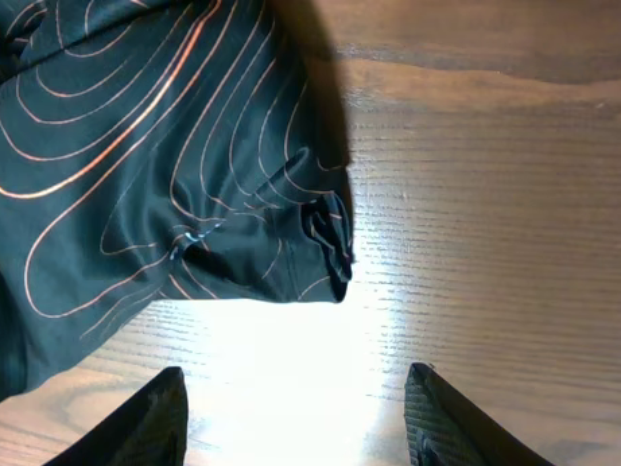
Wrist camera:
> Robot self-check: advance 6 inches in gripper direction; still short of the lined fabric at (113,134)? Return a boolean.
false
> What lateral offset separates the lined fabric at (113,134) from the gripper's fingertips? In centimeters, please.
7.2 centimeters left
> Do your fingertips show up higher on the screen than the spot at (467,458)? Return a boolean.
true
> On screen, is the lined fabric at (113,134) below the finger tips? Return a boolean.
false
